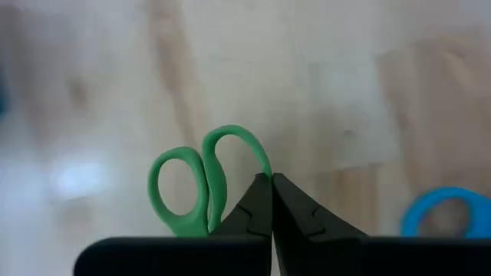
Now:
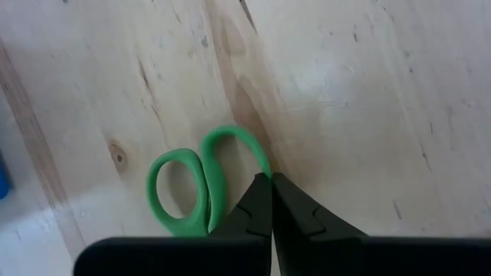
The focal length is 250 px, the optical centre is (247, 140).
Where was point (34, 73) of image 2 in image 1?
[28, 38]
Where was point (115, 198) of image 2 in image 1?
[70, 134]
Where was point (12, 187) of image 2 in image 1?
[5, 120]
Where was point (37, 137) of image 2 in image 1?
[25, 85]
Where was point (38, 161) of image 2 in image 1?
[24, 102]
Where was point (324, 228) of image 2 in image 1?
on the gripper
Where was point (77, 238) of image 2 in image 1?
[42, 162]
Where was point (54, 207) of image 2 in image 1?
[30, 137]
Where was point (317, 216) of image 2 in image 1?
on the gripper
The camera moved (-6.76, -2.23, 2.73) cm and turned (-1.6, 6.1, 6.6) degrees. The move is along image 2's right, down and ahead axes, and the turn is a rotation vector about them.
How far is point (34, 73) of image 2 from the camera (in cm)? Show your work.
Match in image 1: (28, 38)
Lens distortion: small
Corrected for the turn = (28, 38) rotated by (1.6, -6.1, -6.6) degrees = (-40, 49)
Disparity in x = -40 - 34 = -74 px
Pixels from centre = -40 - 247 = -287 px
Depth = (focal length · move right - pixels from centre · move ahead) / disparity = (250 · (-6.76) - (-287) · 2.73) / (-74) = (-1690 - (-783.51)) / (-74) = -906.49 / (-74) = 12.2 cm
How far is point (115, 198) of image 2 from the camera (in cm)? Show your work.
Match in image 1: (70, 134)
Lens distortion: small
Corrected for the turn = (70, 134) rotated by (1.6, -6.1, -6.6) degrees = (27, 150)
Disparity in x = 27 - 115 = -88 px
Pixels from centre = 27 - 247 = -220 px
Depth = (focal length · move right - pixels from centre · move ahead) / disparity = (250 · (-6.76) - (-220) · 2.73) / (-88) = (-1690 - (-600.6)) / (-88) = -1089.4 / (-88) = 12.4 cm
